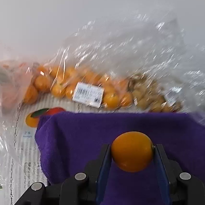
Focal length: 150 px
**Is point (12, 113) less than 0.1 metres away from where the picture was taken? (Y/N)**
N

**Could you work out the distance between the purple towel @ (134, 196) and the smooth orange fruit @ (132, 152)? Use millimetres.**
124 millimetres

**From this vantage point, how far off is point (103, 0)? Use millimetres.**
268 millimetres

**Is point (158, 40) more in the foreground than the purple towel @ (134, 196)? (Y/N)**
N

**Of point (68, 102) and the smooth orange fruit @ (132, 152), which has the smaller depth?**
The smooth orange fruit @ (132, 152)

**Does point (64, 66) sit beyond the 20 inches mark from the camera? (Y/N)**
N

